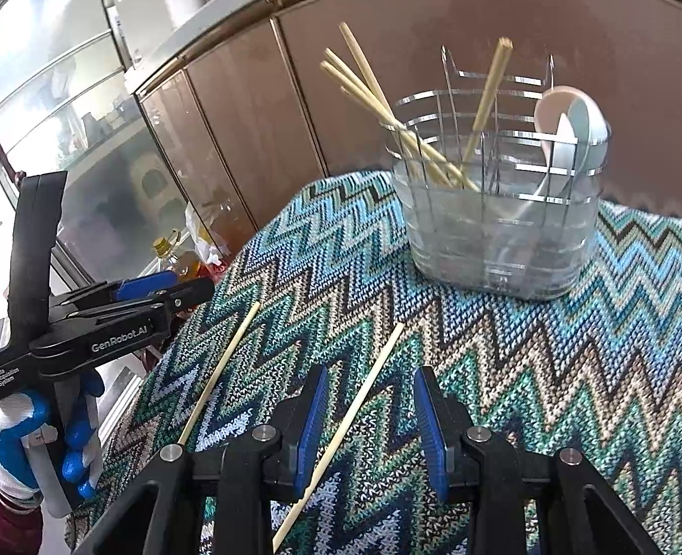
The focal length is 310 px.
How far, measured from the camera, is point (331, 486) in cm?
15.5

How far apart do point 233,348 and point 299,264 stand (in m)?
0.106

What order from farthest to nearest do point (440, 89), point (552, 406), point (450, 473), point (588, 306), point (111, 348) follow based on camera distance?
point (440, 89) > point (588, 306) > point (552, 406) > point (111, 348) > point (450, 473)

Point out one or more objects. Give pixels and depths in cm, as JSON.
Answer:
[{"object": "utensil holder", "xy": [503, 233], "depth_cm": 17.6}]

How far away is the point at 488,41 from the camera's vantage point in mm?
219

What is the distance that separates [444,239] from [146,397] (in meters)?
0.297

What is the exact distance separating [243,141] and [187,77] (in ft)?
0.631

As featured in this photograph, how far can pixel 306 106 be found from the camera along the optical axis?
402mm

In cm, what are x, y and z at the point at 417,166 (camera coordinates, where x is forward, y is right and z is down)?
(18.3, 4.6, -7.0)

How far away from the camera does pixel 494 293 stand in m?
0.218

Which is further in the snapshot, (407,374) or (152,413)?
(152,413)

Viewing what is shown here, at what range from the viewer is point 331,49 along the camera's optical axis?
315 millimetres

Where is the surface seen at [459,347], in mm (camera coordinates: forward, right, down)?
(198, 80, 47)

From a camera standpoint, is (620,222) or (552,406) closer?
(552,406)

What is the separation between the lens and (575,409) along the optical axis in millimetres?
138

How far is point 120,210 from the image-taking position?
1.624 metres

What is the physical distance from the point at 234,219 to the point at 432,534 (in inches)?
29.82

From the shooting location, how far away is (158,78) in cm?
49.7
